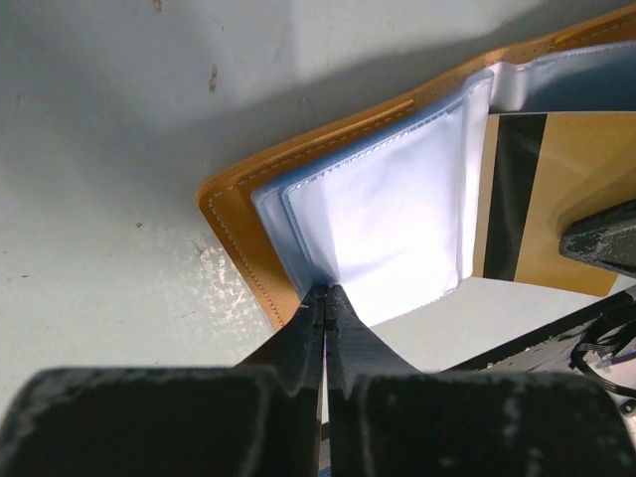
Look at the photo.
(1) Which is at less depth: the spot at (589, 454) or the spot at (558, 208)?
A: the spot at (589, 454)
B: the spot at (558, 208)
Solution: A
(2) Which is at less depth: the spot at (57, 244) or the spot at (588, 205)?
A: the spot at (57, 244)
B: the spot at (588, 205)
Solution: A
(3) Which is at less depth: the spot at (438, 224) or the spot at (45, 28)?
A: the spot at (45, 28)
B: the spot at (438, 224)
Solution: A
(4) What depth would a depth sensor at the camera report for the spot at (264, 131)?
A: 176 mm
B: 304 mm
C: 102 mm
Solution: C
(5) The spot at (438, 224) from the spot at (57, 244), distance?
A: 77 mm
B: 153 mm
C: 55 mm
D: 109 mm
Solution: D
